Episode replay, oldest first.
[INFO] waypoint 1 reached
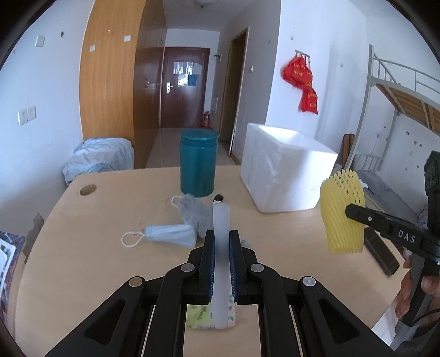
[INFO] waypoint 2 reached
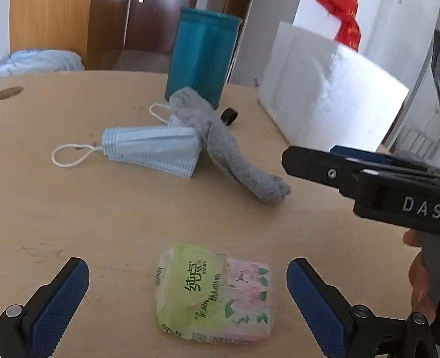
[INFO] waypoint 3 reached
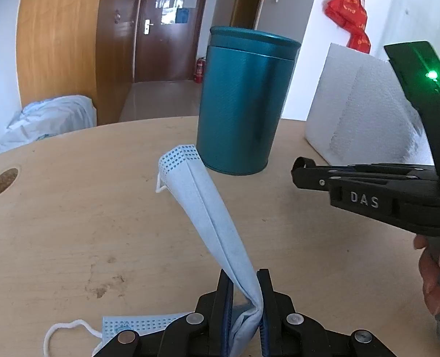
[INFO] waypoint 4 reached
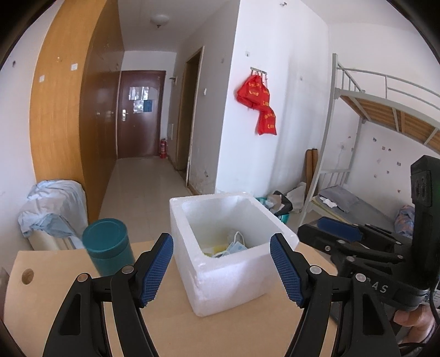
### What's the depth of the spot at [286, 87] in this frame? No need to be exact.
1.50 metres

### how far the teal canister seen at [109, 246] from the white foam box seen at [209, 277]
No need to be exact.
0.16 metres

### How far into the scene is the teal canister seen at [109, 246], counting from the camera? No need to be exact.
0.20 metres

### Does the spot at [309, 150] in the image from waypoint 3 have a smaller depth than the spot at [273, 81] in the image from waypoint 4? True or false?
true

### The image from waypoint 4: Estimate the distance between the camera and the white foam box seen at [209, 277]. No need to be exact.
0.18 metres

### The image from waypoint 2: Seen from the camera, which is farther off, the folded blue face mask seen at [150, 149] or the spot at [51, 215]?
the folded blue face mask seen at [150, 149]

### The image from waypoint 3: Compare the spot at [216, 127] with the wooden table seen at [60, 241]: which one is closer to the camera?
the wooden table seen at [60, 241]

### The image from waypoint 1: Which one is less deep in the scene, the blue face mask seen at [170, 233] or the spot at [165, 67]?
the blue face mask seen at [170, 233]

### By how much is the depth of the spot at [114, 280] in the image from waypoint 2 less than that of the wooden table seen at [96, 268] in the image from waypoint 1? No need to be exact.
0.07 metres

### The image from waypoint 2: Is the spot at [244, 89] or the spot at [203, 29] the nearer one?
the spot at [203, 29]

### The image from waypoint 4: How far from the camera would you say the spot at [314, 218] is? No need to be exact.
1.80 metres

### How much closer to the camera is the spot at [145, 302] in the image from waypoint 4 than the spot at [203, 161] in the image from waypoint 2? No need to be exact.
0.18 metres

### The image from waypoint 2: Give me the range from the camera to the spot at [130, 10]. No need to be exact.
2.81 metres

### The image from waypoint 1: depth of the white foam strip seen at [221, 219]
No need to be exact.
0.11 metres

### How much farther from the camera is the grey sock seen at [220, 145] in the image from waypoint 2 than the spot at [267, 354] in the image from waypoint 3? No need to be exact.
0.14 metres

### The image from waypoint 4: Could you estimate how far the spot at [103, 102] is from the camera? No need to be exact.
1.59 metres

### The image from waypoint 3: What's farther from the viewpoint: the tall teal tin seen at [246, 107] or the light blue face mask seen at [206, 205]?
the tall teal tin

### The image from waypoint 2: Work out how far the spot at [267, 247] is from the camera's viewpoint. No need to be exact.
0.18 metres

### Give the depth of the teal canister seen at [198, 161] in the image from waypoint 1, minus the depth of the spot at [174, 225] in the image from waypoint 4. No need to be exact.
0.07 metres

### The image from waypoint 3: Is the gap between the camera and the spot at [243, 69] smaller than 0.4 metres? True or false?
true

